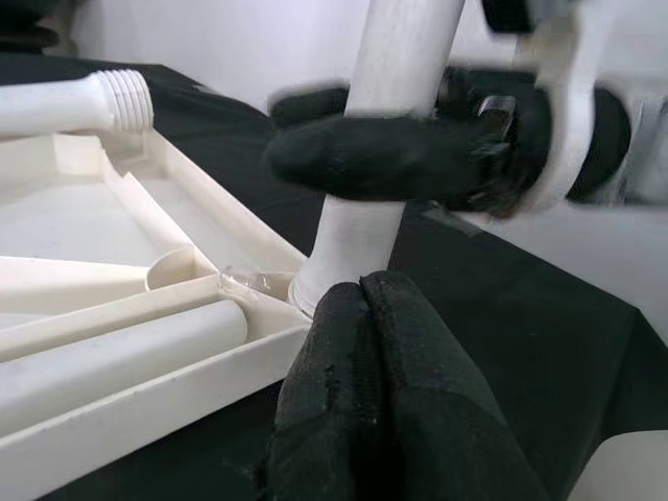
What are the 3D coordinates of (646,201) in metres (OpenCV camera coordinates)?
(0.129, -0.019, 0.175)

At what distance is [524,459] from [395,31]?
0.513 ft

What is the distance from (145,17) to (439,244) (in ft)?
2.420

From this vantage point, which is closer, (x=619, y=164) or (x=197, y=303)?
(x=619, y=164)

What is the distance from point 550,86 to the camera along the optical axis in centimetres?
15.9

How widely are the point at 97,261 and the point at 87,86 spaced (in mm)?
160

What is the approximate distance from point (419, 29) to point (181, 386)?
0.560 feet

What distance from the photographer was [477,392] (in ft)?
0.197

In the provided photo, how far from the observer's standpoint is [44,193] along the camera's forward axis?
0.318 m

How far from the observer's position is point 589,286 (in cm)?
38.6

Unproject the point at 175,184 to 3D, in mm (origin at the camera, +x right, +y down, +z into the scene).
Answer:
(-144, -55, 367)

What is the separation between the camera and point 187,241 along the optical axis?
0.873ft

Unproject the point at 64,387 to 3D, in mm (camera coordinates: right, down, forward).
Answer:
(-104, 53, 156)

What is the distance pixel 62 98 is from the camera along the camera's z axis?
0.320m

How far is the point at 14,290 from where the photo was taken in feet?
0.702

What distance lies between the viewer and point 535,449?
0.214 meters

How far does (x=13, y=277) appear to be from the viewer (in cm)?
21.2

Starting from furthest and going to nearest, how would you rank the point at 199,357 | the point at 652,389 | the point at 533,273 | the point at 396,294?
the point at 533,273, the point at 652,389, the point at 199,357, the point at 396,294

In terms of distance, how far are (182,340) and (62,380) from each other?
4.8cm

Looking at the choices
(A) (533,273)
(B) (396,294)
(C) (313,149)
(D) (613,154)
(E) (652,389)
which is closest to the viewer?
(B) (396,294)

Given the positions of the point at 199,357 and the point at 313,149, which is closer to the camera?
the point at 313,149

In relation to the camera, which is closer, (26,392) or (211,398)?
(26,392)

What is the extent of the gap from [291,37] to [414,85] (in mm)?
458
